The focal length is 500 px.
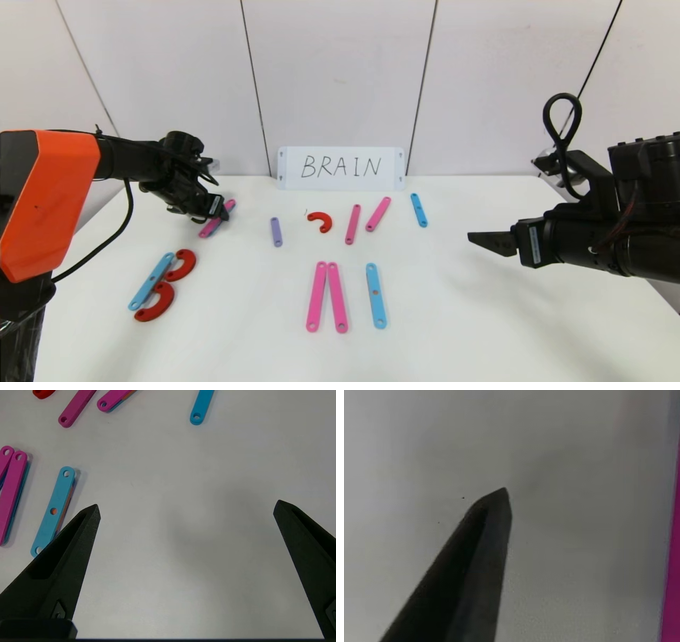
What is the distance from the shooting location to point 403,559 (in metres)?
0.15

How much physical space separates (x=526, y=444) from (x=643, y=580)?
48 millimetres

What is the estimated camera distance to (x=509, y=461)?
5.32 inches

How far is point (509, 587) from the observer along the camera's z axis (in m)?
0.14

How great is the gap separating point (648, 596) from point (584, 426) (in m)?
0.05

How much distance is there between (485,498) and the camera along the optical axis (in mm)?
118

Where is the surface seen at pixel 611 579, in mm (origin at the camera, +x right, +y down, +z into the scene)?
(27, 17, 134)

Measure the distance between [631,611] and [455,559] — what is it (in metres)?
0.06

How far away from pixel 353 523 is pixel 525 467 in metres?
0.05

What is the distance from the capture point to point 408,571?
14.9 centimetres

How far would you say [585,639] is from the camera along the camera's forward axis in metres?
0.14

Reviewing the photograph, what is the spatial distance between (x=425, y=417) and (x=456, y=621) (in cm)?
6.9

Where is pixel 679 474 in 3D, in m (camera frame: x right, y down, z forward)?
(0.038, -0.009, 0.108)

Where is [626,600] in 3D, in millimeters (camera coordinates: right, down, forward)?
(32, 23, 134)

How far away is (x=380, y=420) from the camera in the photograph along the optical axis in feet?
0.47

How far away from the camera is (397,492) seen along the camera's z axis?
14.5cm

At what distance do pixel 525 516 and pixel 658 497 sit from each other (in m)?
0.04

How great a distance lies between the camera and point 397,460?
14.3cm
